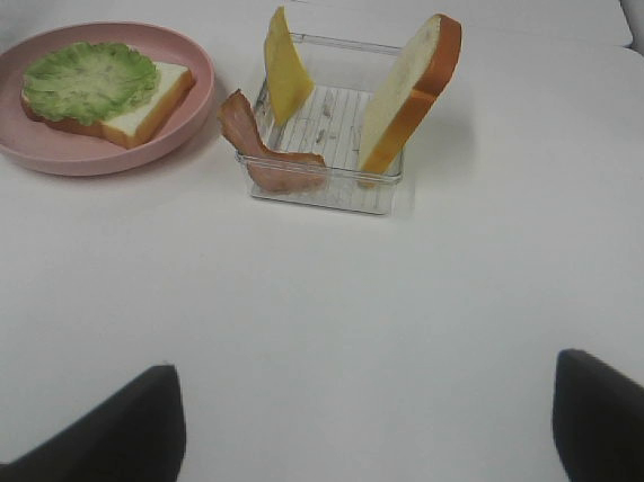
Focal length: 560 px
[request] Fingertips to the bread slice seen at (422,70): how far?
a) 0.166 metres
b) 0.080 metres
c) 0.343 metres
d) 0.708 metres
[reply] c
